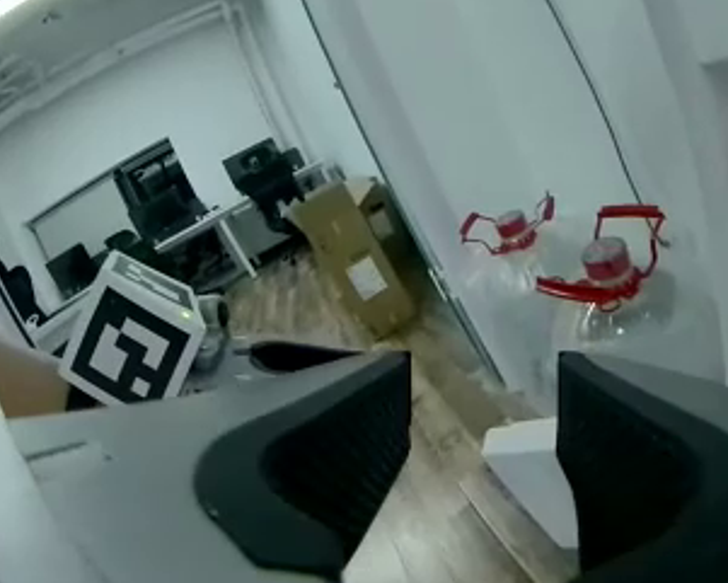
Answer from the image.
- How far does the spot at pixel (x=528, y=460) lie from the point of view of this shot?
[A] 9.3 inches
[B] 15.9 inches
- B
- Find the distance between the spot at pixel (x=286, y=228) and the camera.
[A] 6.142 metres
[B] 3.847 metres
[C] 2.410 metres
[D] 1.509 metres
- B
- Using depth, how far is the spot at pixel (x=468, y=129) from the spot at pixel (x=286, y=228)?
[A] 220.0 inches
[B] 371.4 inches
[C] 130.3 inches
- C
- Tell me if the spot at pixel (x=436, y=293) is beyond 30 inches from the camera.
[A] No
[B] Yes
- B
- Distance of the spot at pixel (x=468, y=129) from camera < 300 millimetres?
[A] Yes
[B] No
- B
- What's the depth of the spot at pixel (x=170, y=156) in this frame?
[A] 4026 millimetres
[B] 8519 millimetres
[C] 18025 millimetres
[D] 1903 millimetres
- A
